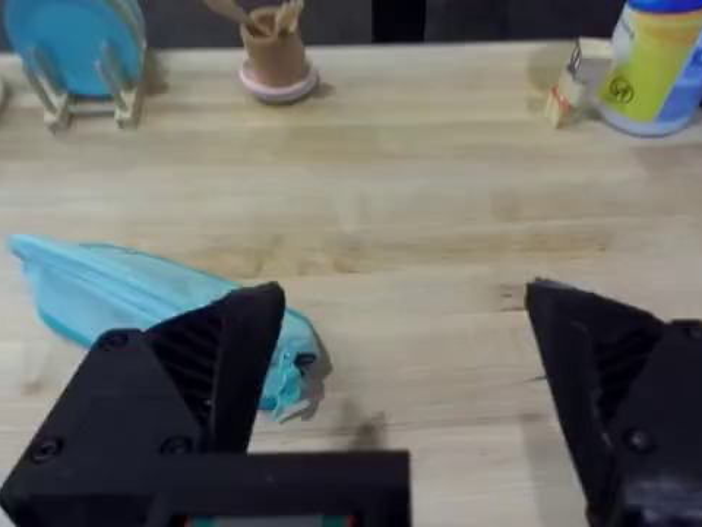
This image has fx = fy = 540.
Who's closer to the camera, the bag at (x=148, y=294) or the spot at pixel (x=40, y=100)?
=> the bag at (x=148, y=294)
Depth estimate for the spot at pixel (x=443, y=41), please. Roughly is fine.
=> 1998 mm
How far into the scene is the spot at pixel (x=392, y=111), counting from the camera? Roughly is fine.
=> 568 mm
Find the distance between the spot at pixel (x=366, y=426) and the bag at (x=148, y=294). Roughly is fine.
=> 177 mm
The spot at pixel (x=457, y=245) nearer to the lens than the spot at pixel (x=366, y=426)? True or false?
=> false
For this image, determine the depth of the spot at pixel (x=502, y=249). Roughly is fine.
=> 469 mm
